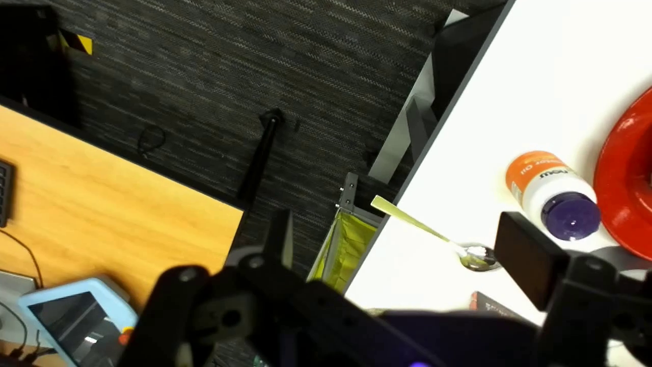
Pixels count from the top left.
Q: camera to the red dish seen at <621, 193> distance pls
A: 434 mm
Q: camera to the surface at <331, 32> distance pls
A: 1141 mm
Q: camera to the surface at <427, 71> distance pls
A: 1043 mm
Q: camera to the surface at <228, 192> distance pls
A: 1438 mm
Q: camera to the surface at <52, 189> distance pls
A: 634 mm
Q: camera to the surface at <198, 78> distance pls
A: 1265 mm
